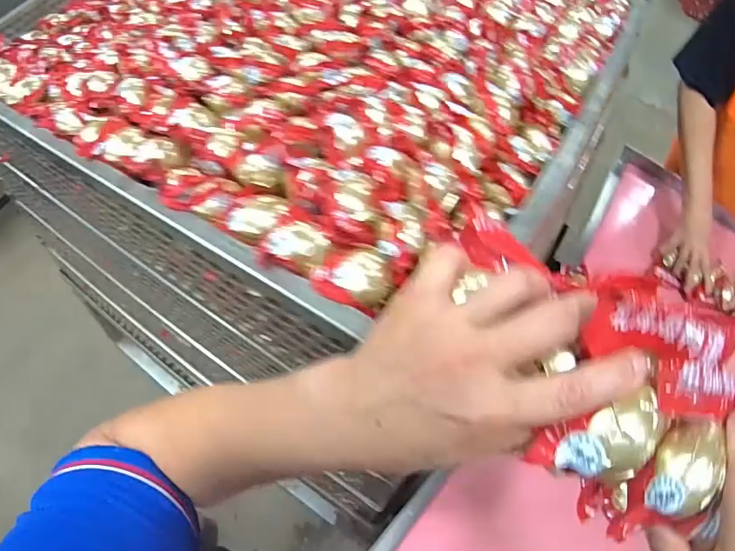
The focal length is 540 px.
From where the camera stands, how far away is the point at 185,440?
0.296m

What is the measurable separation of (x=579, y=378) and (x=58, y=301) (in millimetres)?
2072

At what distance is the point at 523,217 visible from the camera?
0.426m

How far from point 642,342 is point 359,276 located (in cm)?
21.9

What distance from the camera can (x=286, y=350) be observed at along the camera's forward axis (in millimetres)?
471

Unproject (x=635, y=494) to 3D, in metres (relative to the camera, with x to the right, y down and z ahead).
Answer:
(0.129, 0.098, 0.212)

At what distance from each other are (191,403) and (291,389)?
7.2 cm

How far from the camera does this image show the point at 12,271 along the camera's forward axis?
6.010 feet

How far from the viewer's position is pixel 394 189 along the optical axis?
1.466 feet

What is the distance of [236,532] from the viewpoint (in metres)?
1.418

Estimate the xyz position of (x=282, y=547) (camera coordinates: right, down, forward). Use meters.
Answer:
(-0.217, 0.770, 1.370)

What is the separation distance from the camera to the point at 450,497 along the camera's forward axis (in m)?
0.691

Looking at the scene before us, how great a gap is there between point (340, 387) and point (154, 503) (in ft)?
0.434

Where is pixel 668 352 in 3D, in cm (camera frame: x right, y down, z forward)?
(14.5, 3.5, 22.4)

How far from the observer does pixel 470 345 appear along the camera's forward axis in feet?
0.722

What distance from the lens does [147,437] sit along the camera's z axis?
0.310 meters
